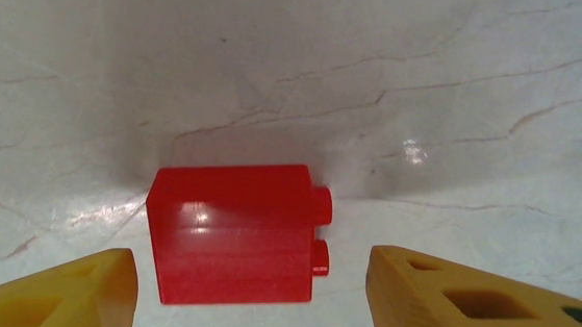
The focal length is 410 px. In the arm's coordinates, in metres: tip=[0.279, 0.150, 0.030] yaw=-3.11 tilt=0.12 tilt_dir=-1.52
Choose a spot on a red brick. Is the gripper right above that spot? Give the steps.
Red brick: at (233, 234)
Where the gripper would land: (250, 263)
Error right in the picture ≈ -0.004 m
Error up in the picture ≈ 0.008 m
Picture right, in the arm's axes = (cos(yaw), sin(yaw)) = (cos(-3.11), sin(-3.11)) = (-1.000, -0.032)
Picture up, in the arm's axes = (-sin(yaw), cos(yaw)) = (0.032, -1.000)
Move = error right × picture right + error up × picture up = -0.004 × (-1.000, -0.032) + 0.008 × (0.032, -1.000) = (0.004, -0.008) m
Target = tip + move = (0.279, 0.150) + (0.004, -0.008) = (0.283, 0.142) m
Length of the move = √(0.004² + (-0.008)²) = 0.009 m
Lined up (within 0.02 m)? 0.009 < 0.02, so yes
